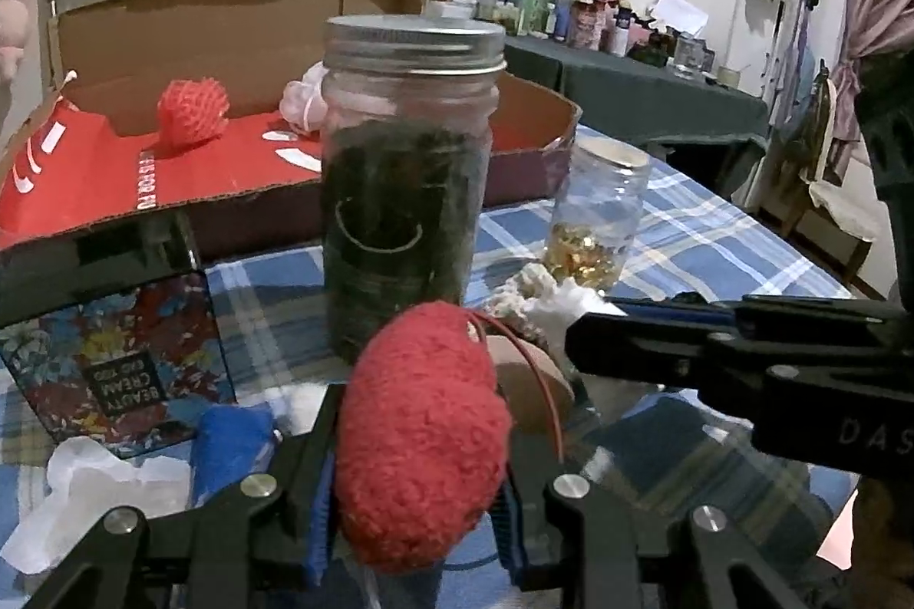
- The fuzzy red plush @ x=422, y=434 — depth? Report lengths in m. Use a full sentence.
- The fuzzy red plush @ x=422, y=434 sits 0.080 m from the camera.
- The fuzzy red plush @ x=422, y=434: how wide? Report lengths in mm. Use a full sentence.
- In reality, the fuzzy red plush @ x=422, y=434 is 33 mm wide.
